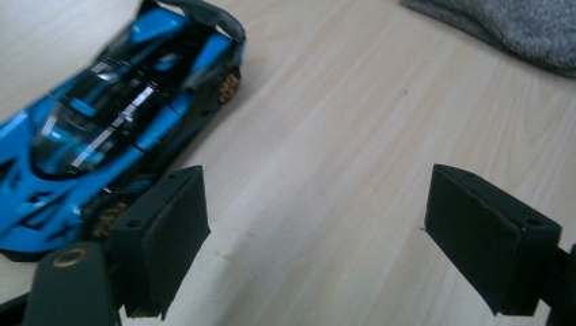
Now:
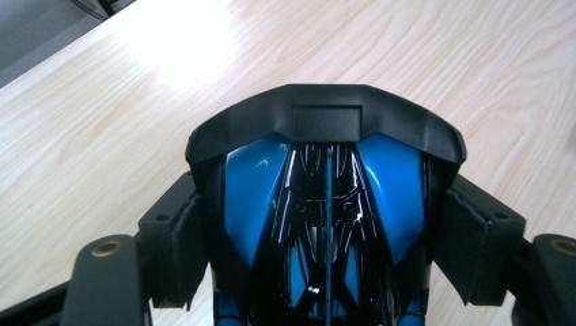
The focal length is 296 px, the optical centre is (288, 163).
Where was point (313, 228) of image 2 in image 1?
moved
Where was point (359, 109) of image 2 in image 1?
moved
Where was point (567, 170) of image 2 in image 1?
[385, 15]
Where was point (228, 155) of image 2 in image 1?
moved
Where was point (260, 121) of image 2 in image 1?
moved
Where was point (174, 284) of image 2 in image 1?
on the gripper
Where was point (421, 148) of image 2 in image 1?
moved
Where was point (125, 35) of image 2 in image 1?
out of view
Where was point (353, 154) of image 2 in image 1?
moved
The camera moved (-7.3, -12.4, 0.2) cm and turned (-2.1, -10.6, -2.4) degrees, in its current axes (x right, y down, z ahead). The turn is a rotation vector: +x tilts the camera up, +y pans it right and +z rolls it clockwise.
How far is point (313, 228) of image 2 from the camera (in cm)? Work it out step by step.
Match in image 1: it moved, so can't triangulate
Estimated depth ≈ 7.2 cm
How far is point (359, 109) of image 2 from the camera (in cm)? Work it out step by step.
Match in image 1: it moved, so can't triangulate
Estimated depth ≈ 7.0 cm
